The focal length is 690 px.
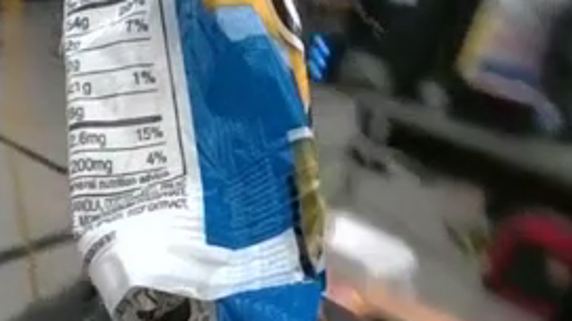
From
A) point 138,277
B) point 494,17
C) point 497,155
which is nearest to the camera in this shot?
point 138,277

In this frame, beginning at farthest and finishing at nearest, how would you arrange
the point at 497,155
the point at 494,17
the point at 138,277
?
the point at 494,17
the point at 497,155
the point at 138,277

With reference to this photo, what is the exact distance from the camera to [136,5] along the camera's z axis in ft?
0.33

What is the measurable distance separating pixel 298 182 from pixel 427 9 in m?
0.93

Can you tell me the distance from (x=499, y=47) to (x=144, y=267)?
40.57 inches

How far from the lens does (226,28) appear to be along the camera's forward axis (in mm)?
95

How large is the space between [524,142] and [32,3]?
5197 millimetres

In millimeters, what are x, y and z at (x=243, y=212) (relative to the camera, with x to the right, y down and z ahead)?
(-6, 7, 90)

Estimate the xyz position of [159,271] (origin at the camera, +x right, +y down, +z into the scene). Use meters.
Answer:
(-0.016, 0.014, 0.086)

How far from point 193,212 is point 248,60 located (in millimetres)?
22

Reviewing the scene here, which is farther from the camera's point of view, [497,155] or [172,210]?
[497,155]

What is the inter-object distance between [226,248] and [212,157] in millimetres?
13

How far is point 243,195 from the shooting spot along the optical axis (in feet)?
0.30

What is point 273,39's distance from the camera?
0.318ft

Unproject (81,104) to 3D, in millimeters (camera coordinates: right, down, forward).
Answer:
(-30, -8, 97)

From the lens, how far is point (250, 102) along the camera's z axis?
93 millimetres

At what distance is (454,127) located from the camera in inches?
36.38

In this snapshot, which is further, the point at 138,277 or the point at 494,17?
the point at 494,17

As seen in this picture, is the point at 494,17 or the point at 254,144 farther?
the point at 494,17

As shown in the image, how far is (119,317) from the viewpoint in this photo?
0.09 metres

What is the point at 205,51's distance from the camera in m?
0.10

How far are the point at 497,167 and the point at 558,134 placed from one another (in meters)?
0.18

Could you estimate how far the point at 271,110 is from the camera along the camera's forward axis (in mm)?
93
